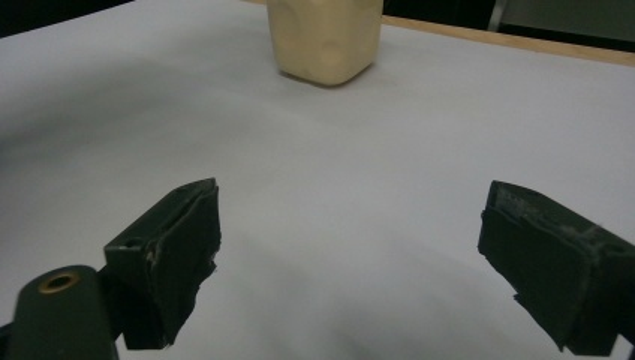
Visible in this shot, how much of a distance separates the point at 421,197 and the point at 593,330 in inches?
5.17

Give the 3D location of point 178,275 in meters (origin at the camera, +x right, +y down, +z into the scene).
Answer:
(-0.030, 0.021, 0.071)

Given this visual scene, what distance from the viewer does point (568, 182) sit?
0.20 m

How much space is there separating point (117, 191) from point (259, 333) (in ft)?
0.46

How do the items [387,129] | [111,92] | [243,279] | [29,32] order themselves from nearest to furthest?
[243,279] < [387,129] < [111,92] < [29,32]

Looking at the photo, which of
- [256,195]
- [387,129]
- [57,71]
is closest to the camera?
[256,195]

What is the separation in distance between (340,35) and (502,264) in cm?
22.4

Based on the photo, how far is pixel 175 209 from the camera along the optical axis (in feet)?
0.24

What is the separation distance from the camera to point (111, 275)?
0.06 m

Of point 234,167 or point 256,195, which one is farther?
point 234,167

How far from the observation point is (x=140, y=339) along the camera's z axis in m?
0.07

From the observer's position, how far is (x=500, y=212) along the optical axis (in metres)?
0.08

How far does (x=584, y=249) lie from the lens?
62 millimetres

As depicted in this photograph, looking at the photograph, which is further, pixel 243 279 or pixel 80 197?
pixel 80 197

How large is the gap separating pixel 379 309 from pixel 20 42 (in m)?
0.56

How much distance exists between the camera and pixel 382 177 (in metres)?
0.21

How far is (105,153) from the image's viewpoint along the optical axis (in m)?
0.24

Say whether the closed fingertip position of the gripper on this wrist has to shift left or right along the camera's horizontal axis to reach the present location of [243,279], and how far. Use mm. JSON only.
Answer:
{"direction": "left", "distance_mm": 45}

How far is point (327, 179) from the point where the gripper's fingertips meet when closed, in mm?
97

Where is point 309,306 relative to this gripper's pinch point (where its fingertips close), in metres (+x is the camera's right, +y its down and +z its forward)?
(-0.012, 0.051, 0.036)

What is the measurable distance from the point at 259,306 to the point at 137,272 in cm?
9.7

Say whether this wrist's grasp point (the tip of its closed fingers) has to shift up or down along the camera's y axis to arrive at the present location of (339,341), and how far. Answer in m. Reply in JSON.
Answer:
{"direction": "down", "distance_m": 0.061}

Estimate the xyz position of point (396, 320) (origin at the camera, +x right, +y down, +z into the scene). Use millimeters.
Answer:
(35, 61, 142)

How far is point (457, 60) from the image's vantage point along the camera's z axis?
1.071 feet

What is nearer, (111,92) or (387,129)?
(387,129)

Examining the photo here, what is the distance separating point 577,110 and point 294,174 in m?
0.23

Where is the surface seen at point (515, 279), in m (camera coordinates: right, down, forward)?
(0.049, 0.025, 0.080)
